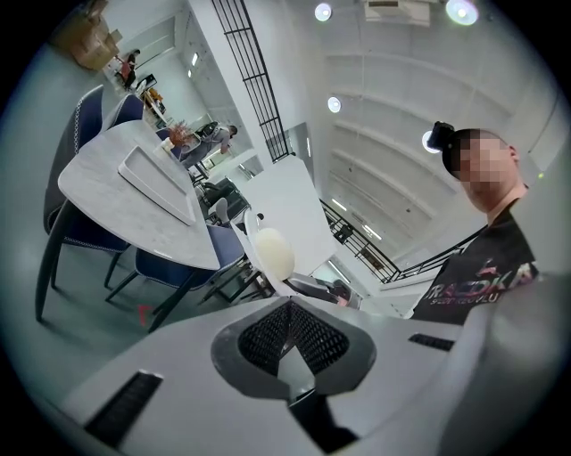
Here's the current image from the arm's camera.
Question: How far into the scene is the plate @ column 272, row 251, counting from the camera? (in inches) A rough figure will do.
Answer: About 8 inches from the camera.

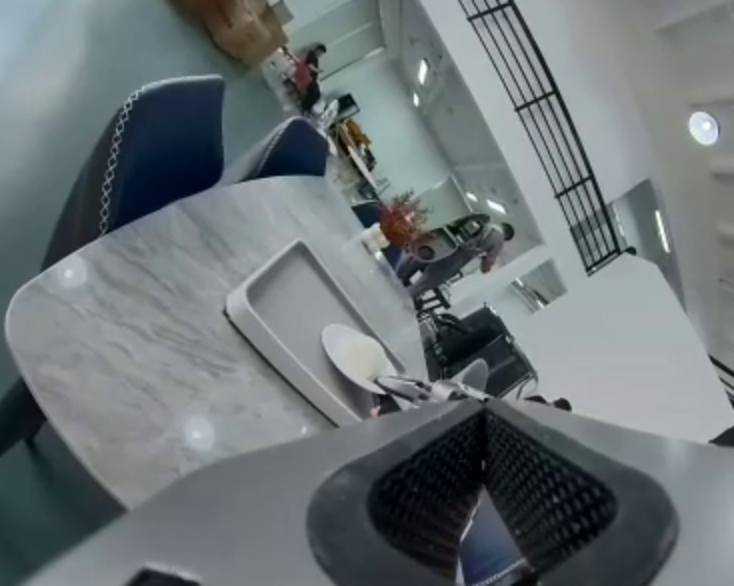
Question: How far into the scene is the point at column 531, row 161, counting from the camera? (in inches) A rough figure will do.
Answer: About 142 inches from the camera.

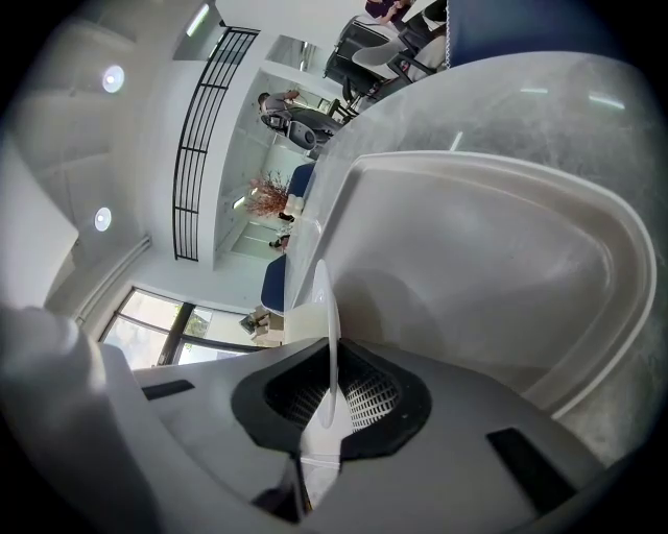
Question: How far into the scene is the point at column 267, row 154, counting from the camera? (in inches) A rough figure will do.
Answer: About 183 inches from the camera.

